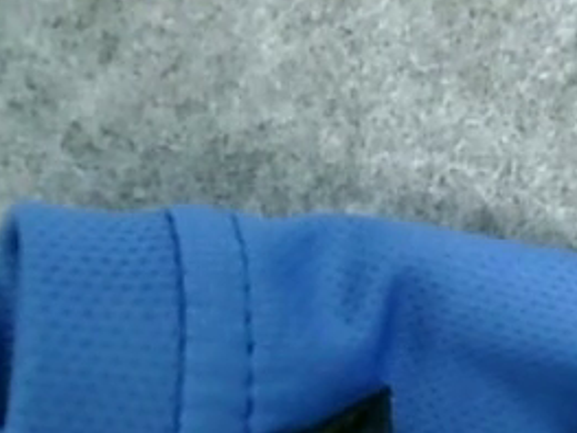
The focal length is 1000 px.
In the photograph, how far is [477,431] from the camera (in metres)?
0.12

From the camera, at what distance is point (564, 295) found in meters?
0.12

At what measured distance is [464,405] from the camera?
0.12 m

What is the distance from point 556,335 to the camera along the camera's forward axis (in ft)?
0.40

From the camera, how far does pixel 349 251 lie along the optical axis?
125 mm

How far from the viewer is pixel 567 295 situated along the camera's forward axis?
0.12 meters

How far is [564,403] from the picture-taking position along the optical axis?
4.83 inches

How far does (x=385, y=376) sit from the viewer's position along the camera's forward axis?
126 millimetres
